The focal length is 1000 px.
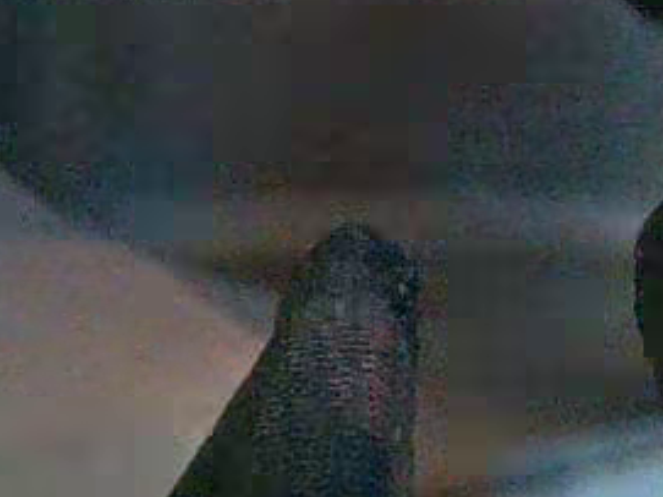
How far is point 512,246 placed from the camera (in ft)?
1.864

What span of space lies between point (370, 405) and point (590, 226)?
0.537 meters

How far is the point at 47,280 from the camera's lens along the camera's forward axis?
17.3 cm

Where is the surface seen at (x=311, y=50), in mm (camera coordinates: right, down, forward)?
(-10, -101, 506)

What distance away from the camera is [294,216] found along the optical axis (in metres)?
0.530

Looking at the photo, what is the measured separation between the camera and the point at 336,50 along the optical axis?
1.676ft

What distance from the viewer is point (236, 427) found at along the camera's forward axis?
0.071 m

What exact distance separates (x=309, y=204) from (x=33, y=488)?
0.415 metres

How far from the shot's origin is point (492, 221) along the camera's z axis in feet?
1.881

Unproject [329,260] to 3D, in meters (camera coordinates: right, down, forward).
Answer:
(0.000, 0.001, 0.094)

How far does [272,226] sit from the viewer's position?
20.66 inches

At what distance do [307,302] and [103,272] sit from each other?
0.100 m

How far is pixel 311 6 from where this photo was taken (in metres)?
0.497

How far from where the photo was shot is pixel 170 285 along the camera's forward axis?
0.574ft

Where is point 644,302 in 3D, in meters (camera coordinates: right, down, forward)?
(0.030, 0.005, 0.092)

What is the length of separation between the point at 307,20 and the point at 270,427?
17.63 inches
